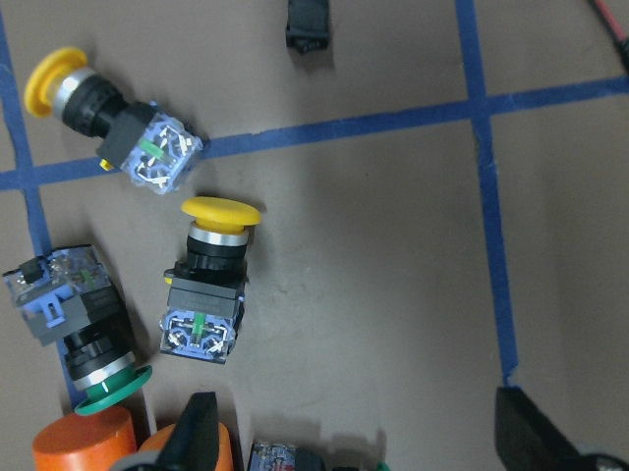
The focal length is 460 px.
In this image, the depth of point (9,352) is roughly 25 centimeters.
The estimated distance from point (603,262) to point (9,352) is 33 centimeters.
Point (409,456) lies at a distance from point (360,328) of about 8 centimeters.
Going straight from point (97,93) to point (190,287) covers 10 centimeters.
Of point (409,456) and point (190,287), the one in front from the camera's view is point (190,287).
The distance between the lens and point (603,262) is 25 centimeters.
